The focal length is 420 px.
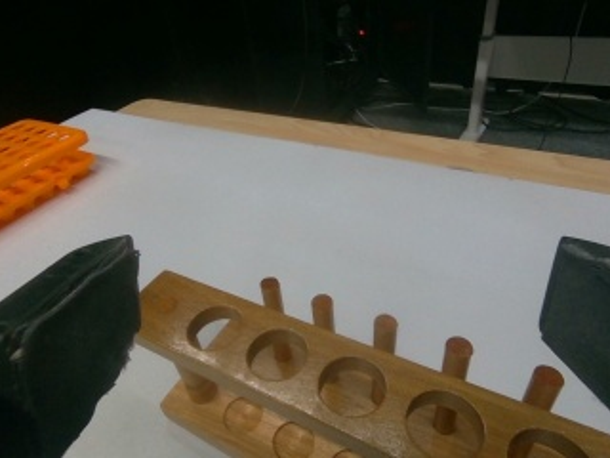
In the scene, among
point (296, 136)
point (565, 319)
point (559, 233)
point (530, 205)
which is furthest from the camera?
point (296, 136)

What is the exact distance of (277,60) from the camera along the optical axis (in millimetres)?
1544

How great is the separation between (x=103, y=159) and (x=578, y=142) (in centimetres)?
167.7

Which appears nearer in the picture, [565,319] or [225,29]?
[565,319]

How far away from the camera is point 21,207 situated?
406 millimetres

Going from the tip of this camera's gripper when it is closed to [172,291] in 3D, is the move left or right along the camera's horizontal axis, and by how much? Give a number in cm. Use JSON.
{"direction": "left", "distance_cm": 6.6}

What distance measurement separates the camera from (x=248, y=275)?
0.31 metres

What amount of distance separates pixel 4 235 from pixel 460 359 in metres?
0.41

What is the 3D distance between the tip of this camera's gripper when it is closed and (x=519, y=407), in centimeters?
7.6

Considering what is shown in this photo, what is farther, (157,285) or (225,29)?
(225,29)

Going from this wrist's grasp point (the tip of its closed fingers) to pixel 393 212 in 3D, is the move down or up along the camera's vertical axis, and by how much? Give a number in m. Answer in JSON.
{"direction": "up", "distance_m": 0.022}

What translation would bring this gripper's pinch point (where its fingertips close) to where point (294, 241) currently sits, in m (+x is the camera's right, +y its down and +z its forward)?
(-0.015, 0.001, 0.222)

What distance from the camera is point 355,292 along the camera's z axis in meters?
0.28

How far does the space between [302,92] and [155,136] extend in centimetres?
117.5

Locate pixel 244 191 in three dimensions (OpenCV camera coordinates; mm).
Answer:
(-58, -36, 400)

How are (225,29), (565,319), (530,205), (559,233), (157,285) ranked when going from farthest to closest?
(225,29)
(530,205)
(559,233)
(157,285)
(565,319)

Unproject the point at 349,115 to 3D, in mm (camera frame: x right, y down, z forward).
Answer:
(206, -527, 1930)

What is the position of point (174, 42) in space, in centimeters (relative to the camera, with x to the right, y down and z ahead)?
(-50.6, -71.9, 158.5)

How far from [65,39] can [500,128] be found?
5.213ft

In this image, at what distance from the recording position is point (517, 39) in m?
1.45

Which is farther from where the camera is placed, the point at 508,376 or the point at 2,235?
the point at 2,235

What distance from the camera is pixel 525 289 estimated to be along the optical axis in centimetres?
27.2

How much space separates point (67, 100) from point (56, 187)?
98.4 centimetres

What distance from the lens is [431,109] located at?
1922 millimetres

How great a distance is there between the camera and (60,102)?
3.989ft

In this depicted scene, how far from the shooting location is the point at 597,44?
1.36 m

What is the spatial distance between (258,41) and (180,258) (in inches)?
54.71
